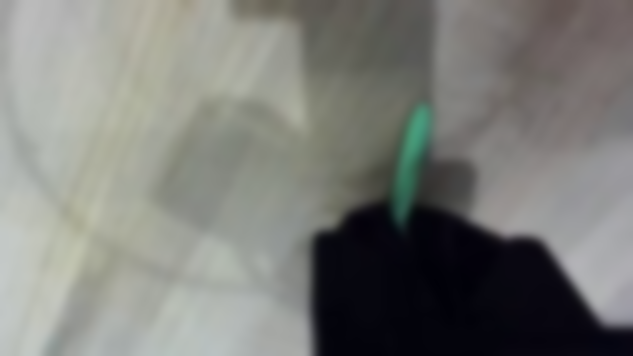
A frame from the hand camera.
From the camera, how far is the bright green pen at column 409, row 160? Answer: 195 mm
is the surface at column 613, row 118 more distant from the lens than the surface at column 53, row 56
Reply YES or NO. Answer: YES
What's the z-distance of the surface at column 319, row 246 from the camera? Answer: 162 mm
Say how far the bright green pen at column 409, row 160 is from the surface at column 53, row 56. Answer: 165 mm
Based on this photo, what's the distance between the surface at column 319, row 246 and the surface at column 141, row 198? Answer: 96 mm
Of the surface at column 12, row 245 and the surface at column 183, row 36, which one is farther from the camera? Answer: the surface at column 12, row 245
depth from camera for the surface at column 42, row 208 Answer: 194 mm
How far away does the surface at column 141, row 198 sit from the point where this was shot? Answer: 197 mm
